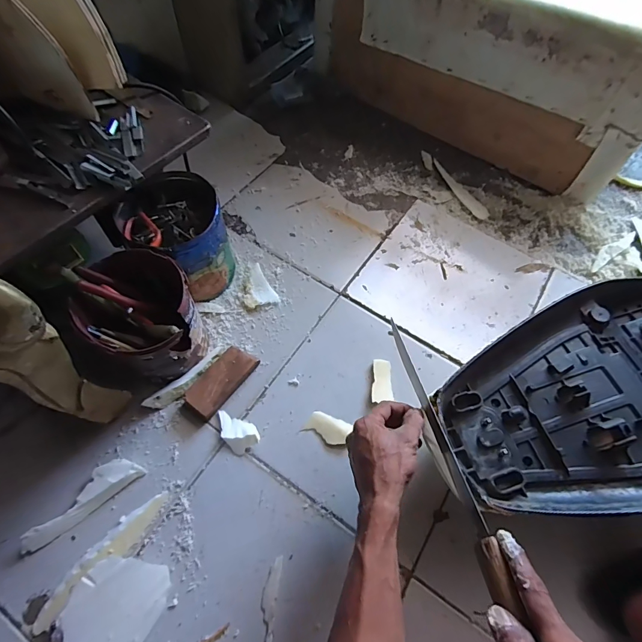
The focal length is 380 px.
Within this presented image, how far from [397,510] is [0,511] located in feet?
1.652

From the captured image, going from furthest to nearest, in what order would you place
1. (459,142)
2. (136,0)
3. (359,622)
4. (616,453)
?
(459,142)
(136,0)
(616,453)
(359,622)

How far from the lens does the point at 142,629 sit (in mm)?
433

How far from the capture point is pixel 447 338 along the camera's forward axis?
2.098 feet

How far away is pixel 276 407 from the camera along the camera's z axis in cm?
57.0

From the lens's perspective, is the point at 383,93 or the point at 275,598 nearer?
the point at 275,598

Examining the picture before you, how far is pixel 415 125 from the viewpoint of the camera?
34.82 inches

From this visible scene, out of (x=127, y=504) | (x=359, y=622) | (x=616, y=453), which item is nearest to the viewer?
(x=359, y=622)

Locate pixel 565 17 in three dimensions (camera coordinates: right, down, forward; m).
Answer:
(0.389, -0.482, 0.607)

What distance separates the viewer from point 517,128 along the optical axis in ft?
2.526

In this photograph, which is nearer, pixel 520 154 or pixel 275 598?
pixel 275 598

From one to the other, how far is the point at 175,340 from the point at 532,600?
424 millimetres

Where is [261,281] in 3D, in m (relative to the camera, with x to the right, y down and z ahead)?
(-0.104, -0.068, 0.663)

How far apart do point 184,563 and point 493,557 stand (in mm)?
357

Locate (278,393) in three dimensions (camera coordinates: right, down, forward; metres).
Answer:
(-0.065, 0.110, 0.579)

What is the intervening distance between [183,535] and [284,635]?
16.6cm

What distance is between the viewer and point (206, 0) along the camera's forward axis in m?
0.755

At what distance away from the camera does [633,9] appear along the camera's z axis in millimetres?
1404

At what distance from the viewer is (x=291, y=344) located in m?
0.621

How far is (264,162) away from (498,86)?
1.571 ft

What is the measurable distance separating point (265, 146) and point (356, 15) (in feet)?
1.069

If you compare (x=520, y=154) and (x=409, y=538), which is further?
(x=520, y=154)

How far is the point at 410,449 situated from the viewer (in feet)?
1.330
